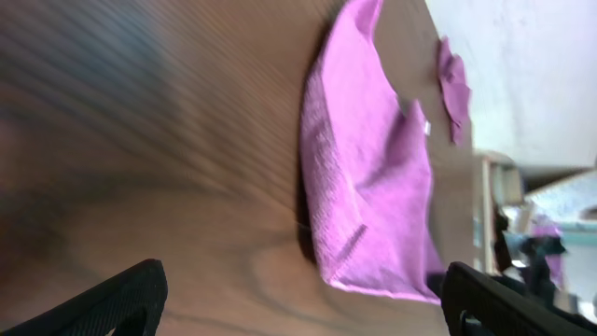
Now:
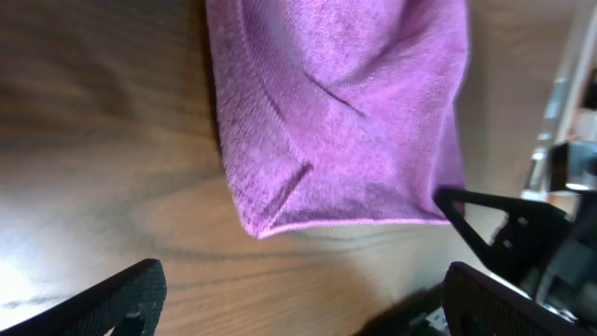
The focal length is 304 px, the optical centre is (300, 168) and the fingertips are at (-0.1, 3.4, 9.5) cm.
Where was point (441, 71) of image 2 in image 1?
[418, 186]
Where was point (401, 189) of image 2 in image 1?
[402, 274]
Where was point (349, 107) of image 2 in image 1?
[366, 203]
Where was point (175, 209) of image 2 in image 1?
[271, 261]
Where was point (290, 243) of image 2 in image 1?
[331, 312]
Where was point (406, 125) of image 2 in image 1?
[400, 224]
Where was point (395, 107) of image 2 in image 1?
[392, 210]
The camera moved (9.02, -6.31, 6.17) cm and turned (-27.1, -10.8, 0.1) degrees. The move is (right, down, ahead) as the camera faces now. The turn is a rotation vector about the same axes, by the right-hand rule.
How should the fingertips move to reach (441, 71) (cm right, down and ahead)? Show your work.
Same point in image 1: (418, 186)
Lens distortion: small
With the camera's turn undone = (418, 186) rotated by (27.1, 10.8, -0.1) degrees = (507, 27)
Disparity in x = 507 − 441 = 66 px
Pixels from centre = 507 − 300 = 207 px
Depth = (focal length × move right − pixels from centre × move ahead) / disparity = (304 × 9.02 − 207 × 6.17) / 66 = (2742.08 − 1277.19) / 66 = 1464.89 / 66 = 22.2 cm
Right of the camera = (x − centre x) × depth / focal length = (441 − 300) × 22.2 / 304 = 10.3 cm
Down from the camera = (y − centre y) × depth / focal length = (71 − 168) × 22.2 / 304 = -7.1 cm
From the fingertips = (right, down, depth) − fingertips = (10.3, -7.1, 22.2) − (-0.1, 3.4, 9.5) = (10.4, -10.5, 12.7) cm
If I closed now, would that point be between the fingertips? no
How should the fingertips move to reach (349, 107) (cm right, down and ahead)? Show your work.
Same point in image 1: (366, 203)
Lens distortion: small
With the camera's turn undone = (366, 203) rotated by (27.1, 10.8, -0.1) degrees = (437, 51)
Disparity in x = 437 − 349 = 88 px
Pixels from centre = 437 − 300 = 137 px
Depth = (focal length × move right − pixels from centre × move ahead) / disparity = (304 × 9.02 − 137 × 6.17) / 88 = (2742.08 − 845.29) / 88 = 1896.79 / 88 = 21.6 cm
Right of the camera = (x − centre x) × depth / focal length = (349 − 300) × 21.6 / 304 = 3.5 cm
Down from the camera = (y − centre y) × depth / focal length = (107 − 168) × 21.6 / 304 = -4.3 cm
From the fingertips = (right, down, depth) − fingertips = (3.5, -4.3, 21.6) − (-0.1, 3.4, 9.5) = (3.6, -7.7, 12.1) cm
If I closed now, would that point be between the fingertips? no
